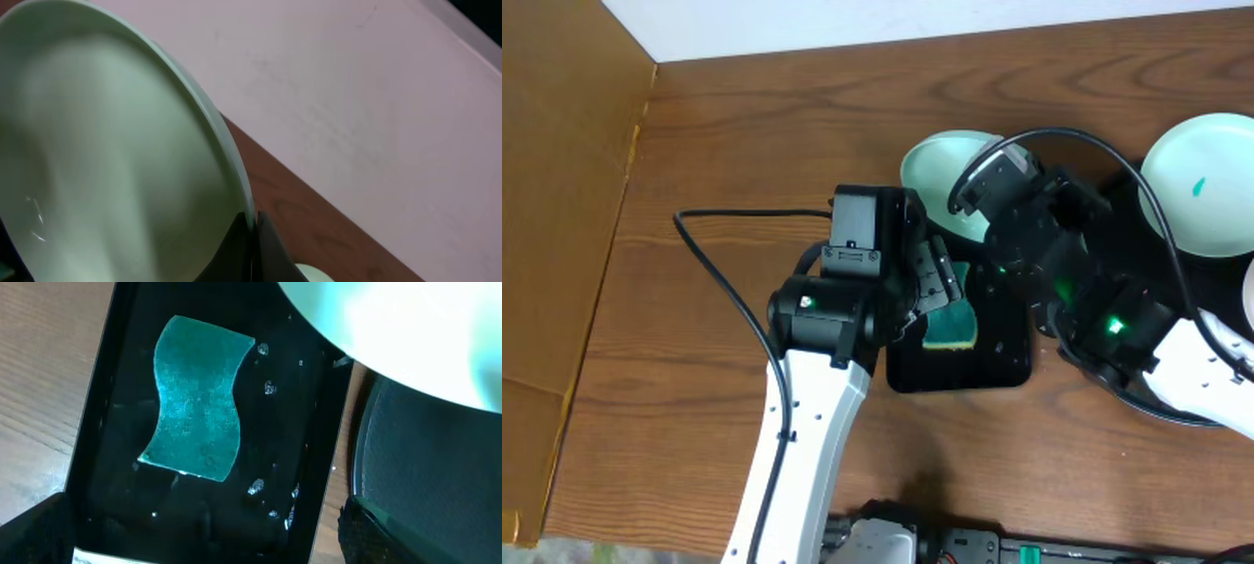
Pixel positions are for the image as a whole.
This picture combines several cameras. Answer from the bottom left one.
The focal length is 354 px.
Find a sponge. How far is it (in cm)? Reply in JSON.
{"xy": [199, 398], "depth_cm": 29.2}
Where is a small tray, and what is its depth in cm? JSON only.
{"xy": [101, 389], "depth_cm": 27.6}
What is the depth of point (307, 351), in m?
0.303
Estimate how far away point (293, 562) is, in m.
0.281
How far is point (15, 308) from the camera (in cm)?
27.9
